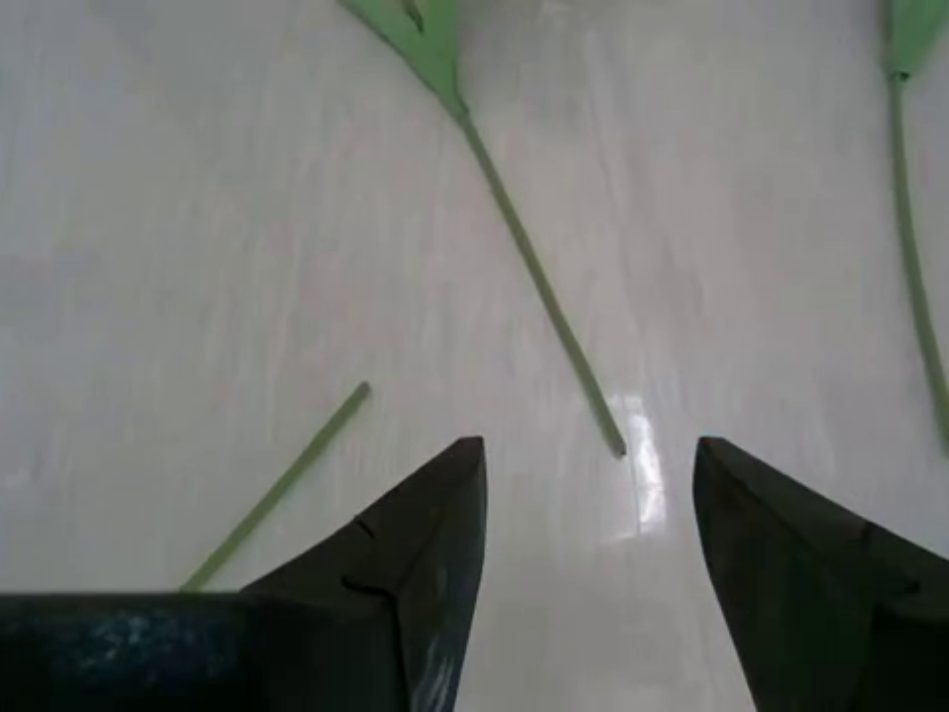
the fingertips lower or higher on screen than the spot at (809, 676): higher
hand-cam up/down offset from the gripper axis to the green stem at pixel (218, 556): down 0.096 m
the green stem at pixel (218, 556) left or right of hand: left
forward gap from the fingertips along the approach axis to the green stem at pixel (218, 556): 0.100 m
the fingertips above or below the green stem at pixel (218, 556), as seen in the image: above
